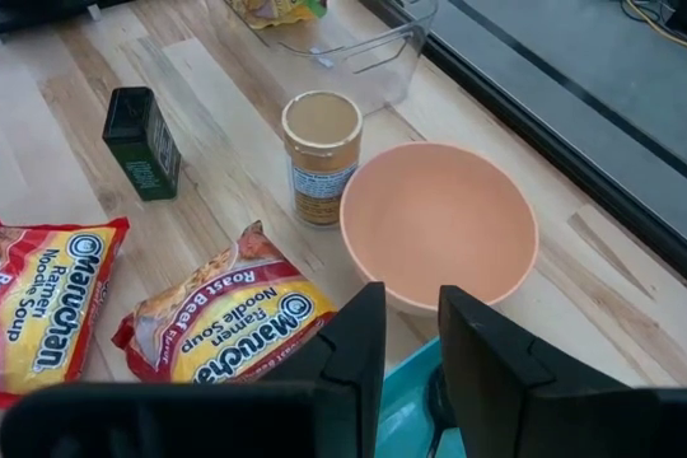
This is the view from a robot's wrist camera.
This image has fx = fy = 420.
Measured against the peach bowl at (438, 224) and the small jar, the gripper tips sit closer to the small jar.
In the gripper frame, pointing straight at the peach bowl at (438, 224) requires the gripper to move down.
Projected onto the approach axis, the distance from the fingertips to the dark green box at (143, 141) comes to 22.2 centimetres.
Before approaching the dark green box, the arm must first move 18.9 centimetres to the left and 0.8 centimetres up.
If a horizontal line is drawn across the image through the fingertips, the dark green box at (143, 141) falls above it.
